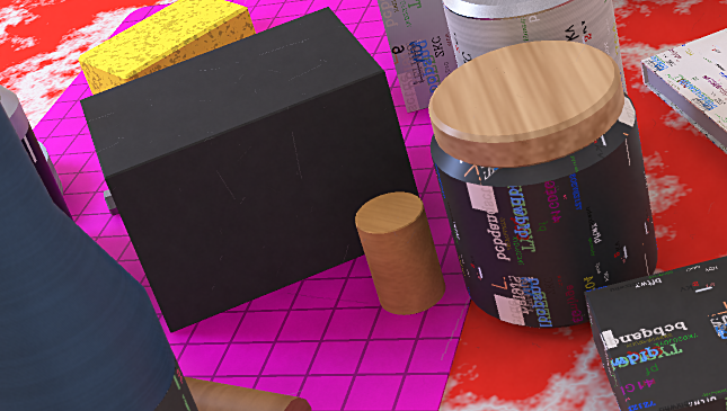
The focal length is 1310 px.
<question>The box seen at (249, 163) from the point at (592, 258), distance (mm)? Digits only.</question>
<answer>160</answer>
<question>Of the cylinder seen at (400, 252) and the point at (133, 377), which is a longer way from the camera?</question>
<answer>cylinder seen at (400, 252)</answer>
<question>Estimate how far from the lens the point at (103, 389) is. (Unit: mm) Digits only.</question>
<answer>366</answer>
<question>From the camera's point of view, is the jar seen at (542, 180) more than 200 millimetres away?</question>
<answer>yes</answer>
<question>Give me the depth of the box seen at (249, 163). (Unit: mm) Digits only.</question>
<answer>583</answer>
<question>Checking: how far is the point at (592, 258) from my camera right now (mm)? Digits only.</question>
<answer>521</answer>
